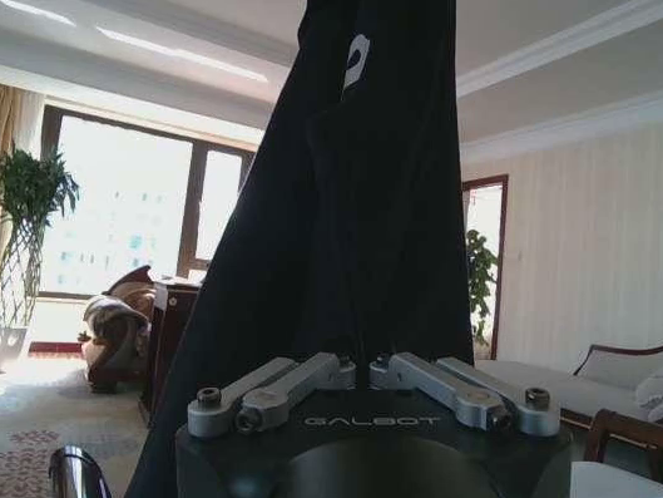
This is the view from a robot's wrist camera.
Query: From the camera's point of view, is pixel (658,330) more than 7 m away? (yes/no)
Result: No.
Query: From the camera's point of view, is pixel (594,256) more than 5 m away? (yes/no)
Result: No.
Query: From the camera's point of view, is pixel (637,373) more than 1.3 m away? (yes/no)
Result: Yes.
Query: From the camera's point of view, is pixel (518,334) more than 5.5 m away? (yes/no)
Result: No.
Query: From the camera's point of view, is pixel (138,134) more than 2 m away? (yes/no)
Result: Yes.
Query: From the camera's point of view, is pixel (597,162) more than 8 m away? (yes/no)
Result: No.
